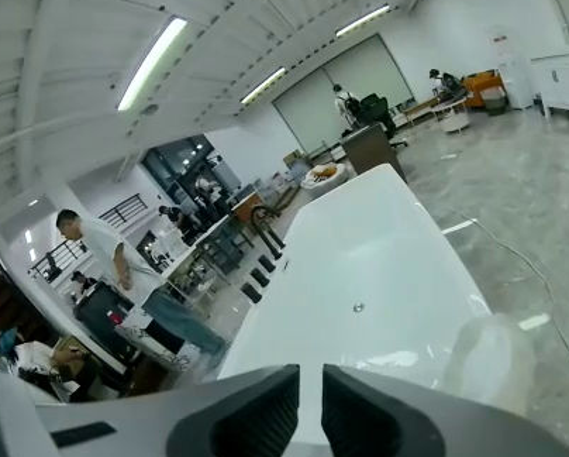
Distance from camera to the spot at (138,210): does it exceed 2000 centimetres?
No.

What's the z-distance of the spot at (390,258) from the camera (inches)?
The camera is 46.7 inches from the spot at (390,258).

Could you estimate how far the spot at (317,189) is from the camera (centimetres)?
380.0 centimetres from the camera.

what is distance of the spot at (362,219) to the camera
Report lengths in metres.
Looks like 1.419 metres.

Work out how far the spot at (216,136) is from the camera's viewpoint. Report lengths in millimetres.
About 6784 millimetres from the camera.

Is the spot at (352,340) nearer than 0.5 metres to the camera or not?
No.

